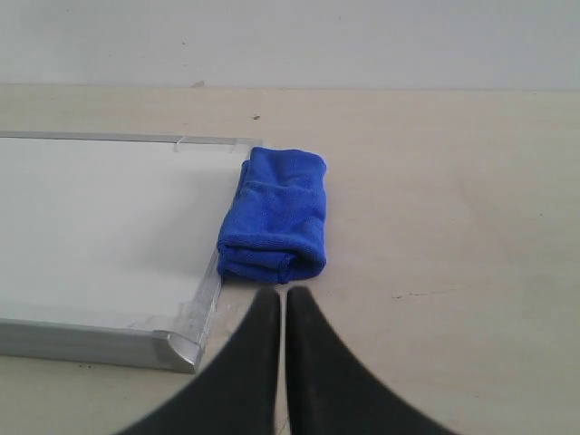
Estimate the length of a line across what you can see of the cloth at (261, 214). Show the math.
True span ≈ 9.0 cm
Edge pixels: (227, 212), (325, 219)
Apparent span = √((325 - 227)² + (219 - 212)²) = 98 px
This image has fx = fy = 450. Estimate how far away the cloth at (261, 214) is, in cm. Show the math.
Depth = focal length × true span / apparent span = 450 × 9.0 / 98 = 41.3 cm
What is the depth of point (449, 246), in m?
0.38
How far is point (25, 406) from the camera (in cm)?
28.6
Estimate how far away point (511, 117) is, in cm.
56.6
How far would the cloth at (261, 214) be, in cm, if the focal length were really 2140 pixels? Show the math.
Depth = focal length × true span / apparent span = 2140 × 9.0 / 98 = 196.5 cm
